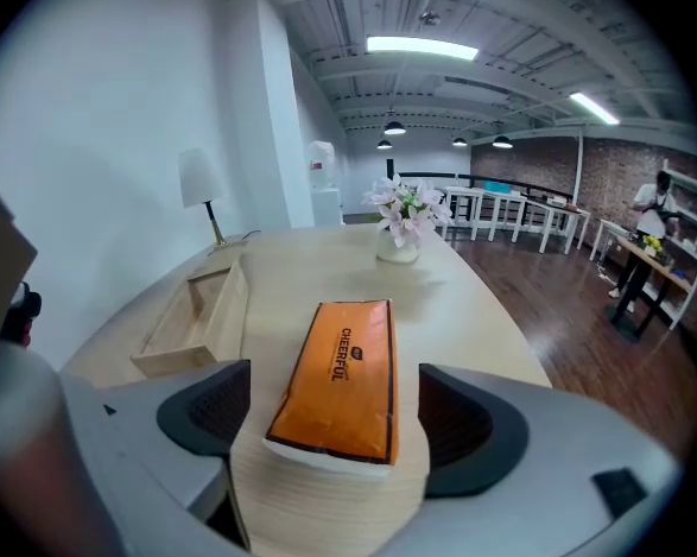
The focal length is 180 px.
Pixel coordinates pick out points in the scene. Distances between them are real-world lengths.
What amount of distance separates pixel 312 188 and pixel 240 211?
33.68 inches

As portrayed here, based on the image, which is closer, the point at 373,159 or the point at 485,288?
the point at 485,288

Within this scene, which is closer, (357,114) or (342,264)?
(342,264)

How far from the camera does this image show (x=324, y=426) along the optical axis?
95 millimetres

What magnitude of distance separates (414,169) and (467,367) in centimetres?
563.8

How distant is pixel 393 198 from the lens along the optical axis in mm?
353

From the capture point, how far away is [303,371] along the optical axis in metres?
0.13

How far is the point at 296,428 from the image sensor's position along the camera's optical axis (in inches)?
3.70

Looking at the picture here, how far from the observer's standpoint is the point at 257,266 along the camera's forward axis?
1.569ft

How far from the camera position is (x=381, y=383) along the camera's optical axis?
0.395 feet

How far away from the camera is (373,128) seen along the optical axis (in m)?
4.10

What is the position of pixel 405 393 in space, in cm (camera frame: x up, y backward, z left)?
(-12.6, -17.5, -6.4)

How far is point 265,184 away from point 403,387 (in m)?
1.21

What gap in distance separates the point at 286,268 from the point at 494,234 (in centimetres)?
341.2

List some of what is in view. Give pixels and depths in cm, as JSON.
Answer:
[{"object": "long open wooden container", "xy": [195, 315], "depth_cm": 28.2}, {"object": "orange tissue pack", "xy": [340, 374], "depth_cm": 12.7}]

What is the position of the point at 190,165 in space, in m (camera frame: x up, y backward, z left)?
(0.340, -0.364, 0.462)

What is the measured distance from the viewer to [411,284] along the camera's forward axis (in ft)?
1.15
